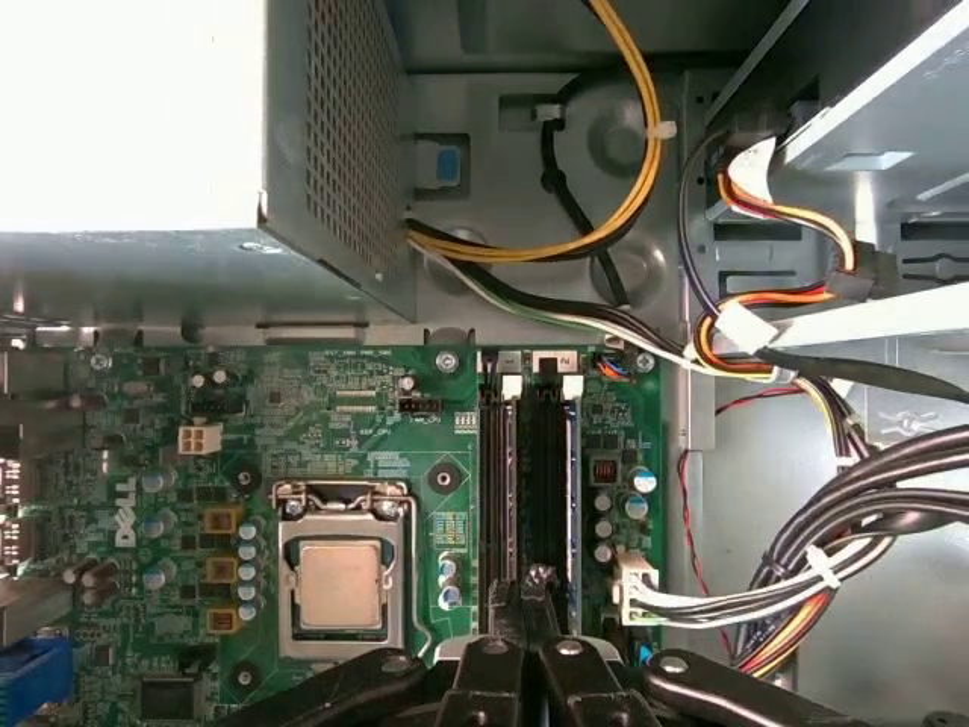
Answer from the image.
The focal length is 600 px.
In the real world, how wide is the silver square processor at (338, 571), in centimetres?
Close to 2.9 centimetres.

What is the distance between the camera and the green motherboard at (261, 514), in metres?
The green motherboard at (261, 514) sits about 0.222 metres away.

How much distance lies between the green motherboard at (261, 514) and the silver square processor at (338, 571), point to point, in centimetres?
About 3.6 centimetres, straight-line.

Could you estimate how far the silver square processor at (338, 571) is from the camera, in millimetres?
It's roughly 217 millimetres from the lens.

